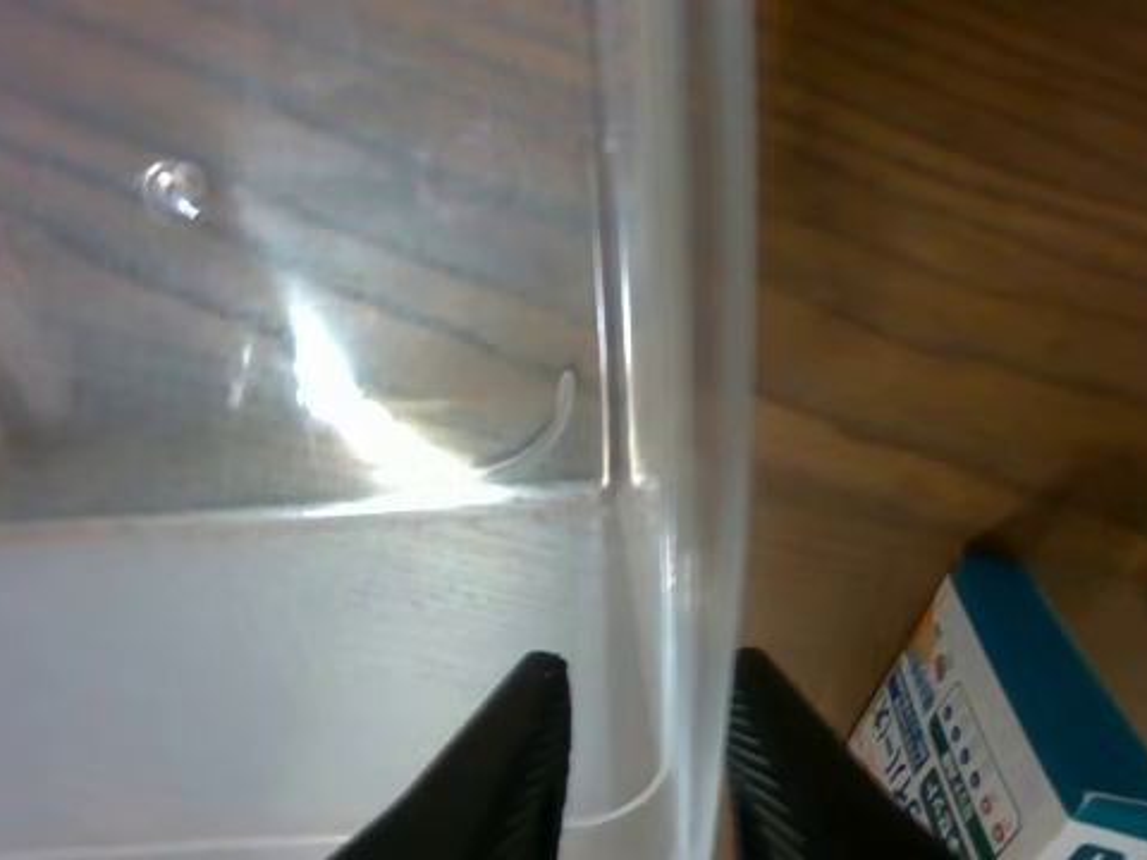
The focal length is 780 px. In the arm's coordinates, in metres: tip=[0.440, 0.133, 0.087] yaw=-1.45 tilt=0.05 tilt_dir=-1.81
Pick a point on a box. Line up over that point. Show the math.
Box: at (992, 739)
Going straight down, the gripper lands at: (615, 395)
Error right in the picture ~ 0.079 m
Error up in the picture ~ -0.060 m
Picture right, in the arm's axes = (cos(yaw), sin(yaw)) = (cos(-1.45), sin(-1.45)) = (0.121, -0.993)
Picture up, in the arm's axes = (-sin(yaw), cos(yaw)) = (0.993, 0.121)
Move = error right * picture right + error up * picture up = 0.079 * (0.121, -0.993) + (-0.060) * (0.993, 0.121) = (-0.050, -0.086) m
Goal = tip + move = (0.440, 0.133) + (-0.050, -0.086) = (0.390, 0.047) m
Length of the move = sqrt((-0.050)**2 + (-0.086)**2) = 0.099 m
Lined up already (within 0.02 m)? 0.099 >= 0.02, so no
